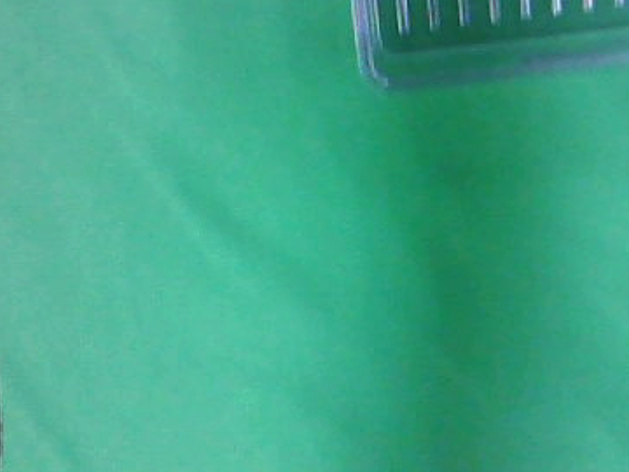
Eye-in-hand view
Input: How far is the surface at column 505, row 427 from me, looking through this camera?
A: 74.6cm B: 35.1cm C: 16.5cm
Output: B: 35.1cm
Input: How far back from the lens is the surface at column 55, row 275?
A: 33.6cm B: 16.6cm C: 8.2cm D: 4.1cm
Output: A: 33.6cm
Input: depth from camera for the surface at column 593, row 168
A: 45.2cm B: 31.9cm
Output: B: 31.9cm
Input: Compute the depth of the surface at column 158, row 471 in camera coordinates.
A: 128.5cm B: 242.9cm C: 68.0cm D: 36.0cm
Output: D: 36.0cm
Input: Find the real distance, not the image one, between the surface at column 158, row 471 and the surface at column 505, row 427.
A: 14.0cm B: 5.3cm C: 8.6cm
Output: A: 14.0cm
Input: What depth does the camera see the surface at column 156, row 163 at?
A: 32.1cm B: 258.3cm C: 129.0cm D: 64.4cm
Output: A: 32.1cm
